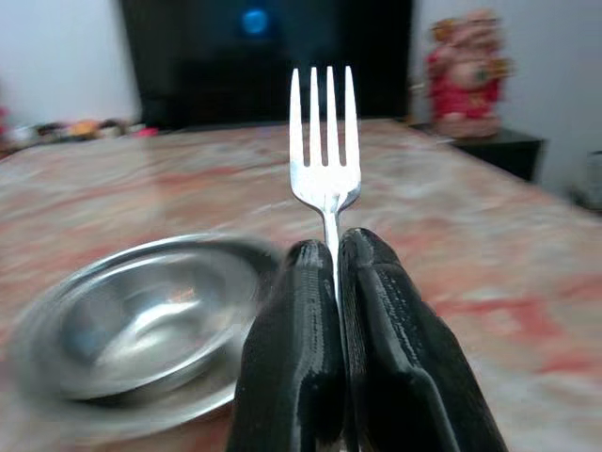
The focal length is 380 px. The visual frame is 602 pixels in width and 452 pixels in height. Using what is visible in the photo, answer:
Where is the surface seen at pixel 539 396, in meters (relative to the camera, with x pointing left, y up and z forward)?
(-0.137, -0.099, 0.217)

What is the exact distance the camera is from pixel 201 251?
292mm

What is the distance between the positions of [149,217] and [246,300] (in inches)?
11.35

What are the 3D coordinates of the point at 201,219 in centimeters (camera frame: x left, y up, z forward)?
(12.2, 0.7, 46.2)

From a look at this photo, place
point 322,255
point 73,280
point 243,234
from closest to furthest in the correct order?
point 322,255
point 73,280
point 243,234

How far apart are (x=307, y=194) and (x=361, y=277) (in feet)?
0.190

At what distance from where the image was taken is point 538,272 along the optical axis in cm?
32.7

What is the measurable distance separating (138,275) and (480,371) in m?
0.239

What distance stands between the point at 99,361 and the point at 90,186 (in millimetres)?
456

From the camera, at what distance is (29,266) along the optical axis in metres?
0.385

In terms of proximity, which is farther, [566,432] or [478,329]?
[478,329]

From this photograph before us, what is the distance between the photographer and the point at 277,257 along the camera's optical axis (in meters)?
0.286

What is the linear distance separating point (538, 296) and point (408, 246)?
120 mm

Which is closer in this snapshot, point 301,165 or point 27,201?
point 301,165

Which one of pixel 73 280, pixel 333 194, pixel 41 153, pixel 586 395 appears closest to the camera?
pixel 333 194

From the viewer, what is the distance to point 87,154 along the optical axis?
861 mm

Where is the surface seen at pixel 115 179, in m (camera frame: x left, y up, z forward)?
(0.317, 0.078, 0.642)

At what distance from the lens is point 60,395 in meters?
0.185

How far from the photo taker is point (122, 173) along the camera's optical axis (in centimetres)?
68.0

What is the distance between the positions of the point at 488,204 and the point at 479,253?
13.0cm

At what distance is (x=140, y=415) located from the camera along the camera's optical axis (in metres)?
0.175

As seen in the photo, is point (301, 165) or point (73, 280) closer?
point (301, 165)

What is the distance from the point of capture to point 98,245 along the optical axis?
16.39 inches
